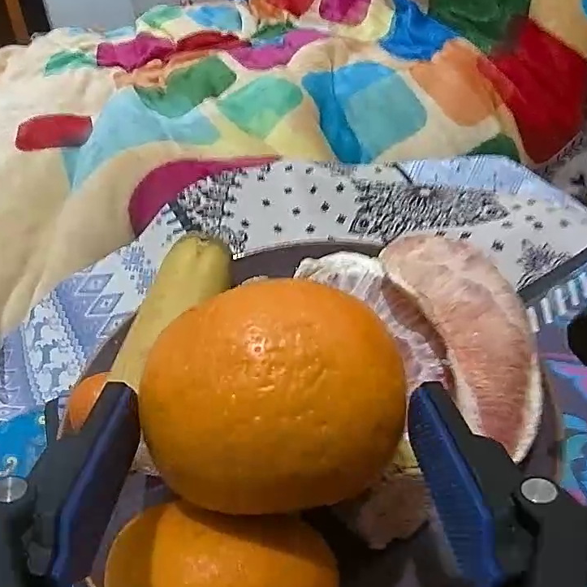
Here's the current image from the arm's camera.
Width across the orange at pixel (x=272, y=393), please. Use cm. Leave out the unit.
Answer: 5.9
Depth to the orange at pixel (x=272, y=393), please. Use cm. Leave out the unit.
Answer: 9.4
